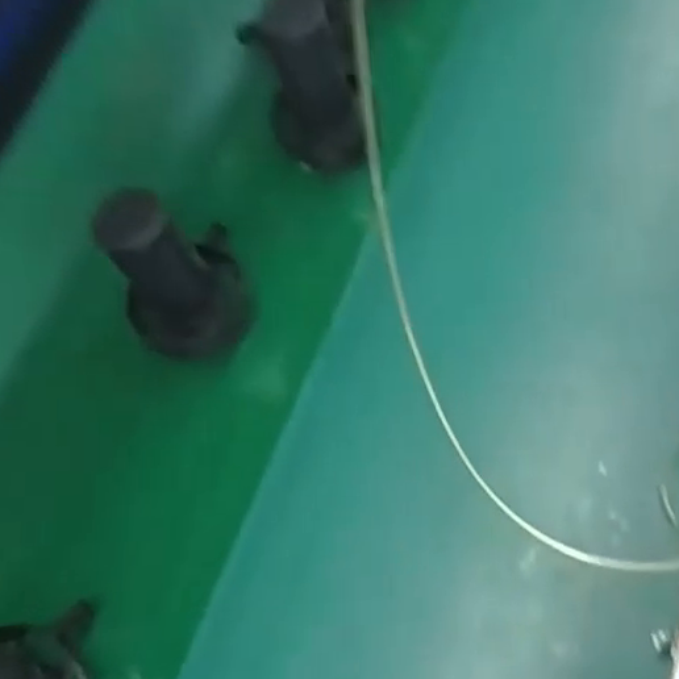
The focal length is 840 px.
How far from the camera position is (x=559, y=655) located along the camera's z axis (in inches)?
23.84

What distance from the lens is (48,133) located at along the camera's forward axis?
949mm

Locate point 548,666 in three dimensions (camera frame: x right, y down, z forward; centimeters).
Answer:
(15.7, 24.5, 60.7)

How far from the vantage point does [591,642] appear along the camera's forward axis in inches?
23.44

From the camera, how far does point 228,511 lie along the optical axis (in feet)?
2.492

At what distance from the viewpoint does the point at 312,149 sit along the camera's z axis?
0.790 metres

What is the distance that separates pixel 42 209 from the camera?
3.045 feet

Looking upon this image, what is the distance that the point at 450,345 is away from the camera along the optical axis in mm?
708

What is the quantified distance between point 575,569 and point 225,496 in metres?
0.314

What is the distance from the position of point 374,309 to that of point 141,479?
254 millimetres

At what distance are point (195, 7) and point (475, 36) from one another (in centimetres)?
34.4

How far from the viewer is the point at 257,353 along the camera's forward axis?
782mm

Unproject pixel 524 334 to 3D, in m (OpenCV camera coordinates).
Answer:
(0.162, -0.004, 0.706)

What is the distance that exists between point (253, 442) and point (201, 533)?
3.40 inches

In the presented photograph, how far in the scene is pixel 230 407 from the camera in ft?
2.566

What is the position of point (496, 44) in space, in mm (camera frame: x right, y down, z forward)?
(167, -309, 862)
